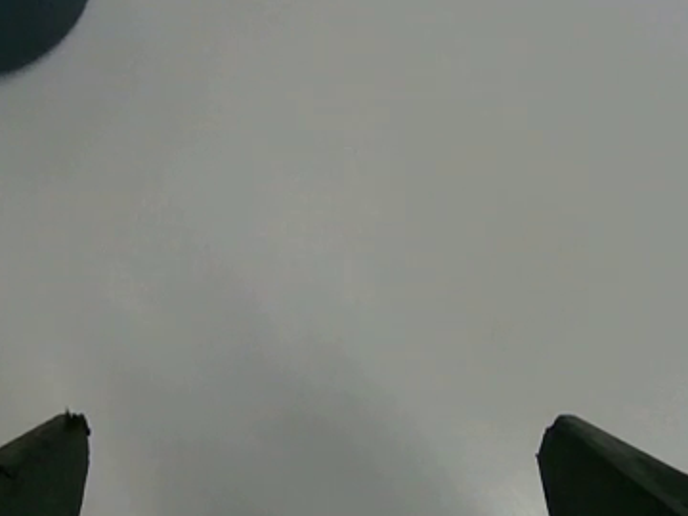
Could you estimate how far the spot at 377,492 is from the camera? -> 39.7 cm
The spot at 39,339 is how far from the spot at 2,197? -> 11.0 cm
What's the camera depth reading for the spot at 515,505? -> 38.3 cm
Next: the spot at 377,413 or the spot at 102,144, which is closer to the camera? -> the spot at 377,413
